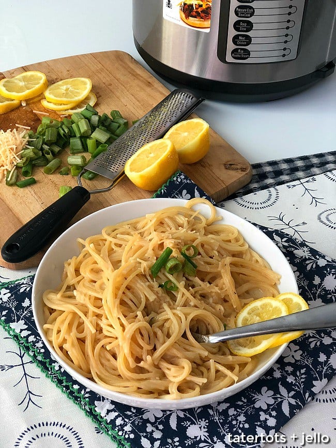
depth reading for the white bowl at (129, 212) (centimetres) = 72.4
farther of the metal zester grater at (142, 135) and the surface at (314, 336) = metal zester grater at (142, 135)
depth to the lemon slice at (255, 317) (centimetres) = 64.0
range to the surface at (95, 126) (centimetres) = 87.7
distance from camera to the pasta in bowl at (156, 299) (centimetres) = 65.6
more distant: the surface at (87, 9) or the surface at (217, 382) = surface at (87, 9)
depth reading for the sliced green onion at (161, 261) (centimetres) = 65.6
